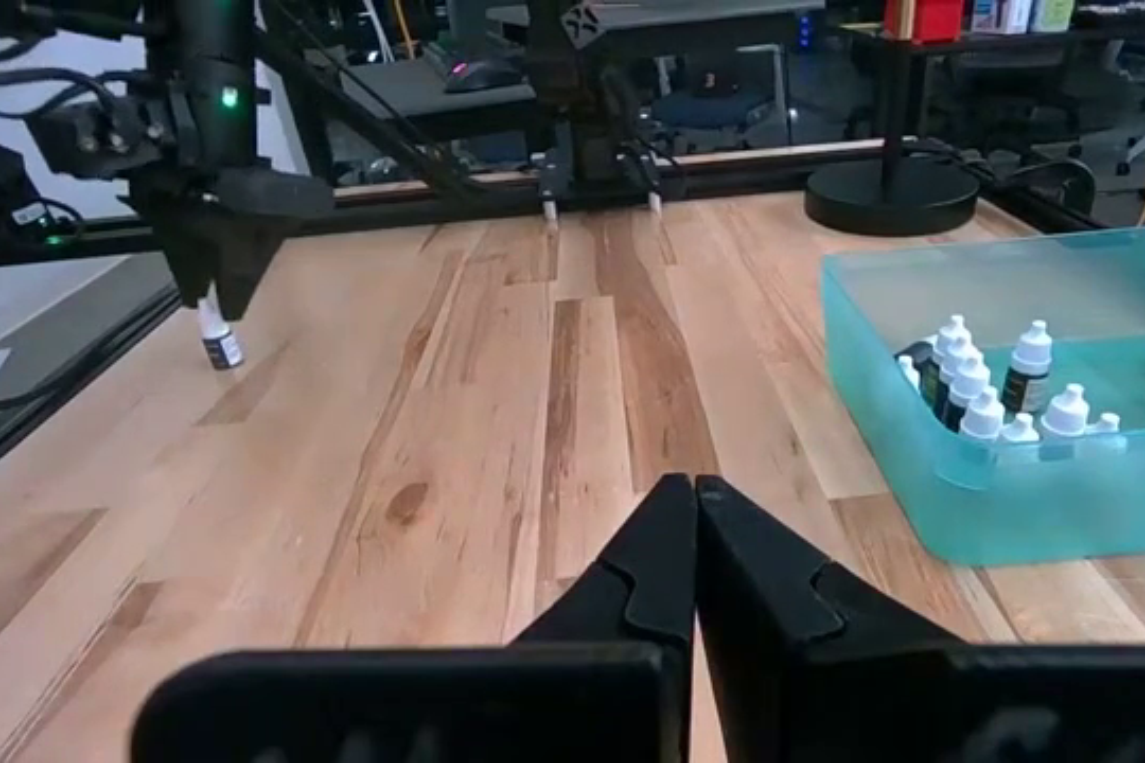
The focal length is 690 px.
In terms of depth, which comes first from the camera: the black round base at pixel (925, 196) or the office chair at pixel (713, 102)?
the black round base
